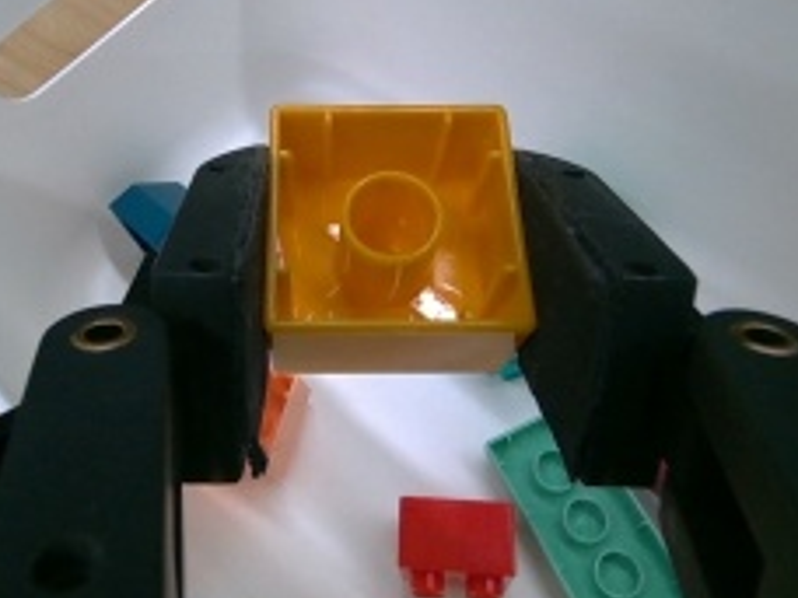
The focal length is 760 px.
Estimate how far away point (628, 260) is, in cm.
7.6
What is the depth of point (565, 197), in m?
0.09
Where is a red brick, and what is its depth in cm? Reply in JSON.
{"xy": [456, 543], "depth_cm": 20.9}
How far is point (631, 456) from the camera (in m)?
0.08
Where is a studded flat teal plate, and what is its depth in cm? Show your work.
Location: (579, 512)
Endpoints: (543, 548), (635, 497)
Size in the image = √((635 − 543)² + (548 − 497)²) = 105 px
Real size ≈ 3.0 cm
Depth = focal length × real size ÷ size in the image = 760 × 3.0 ÷ 105 = 21.7 cm
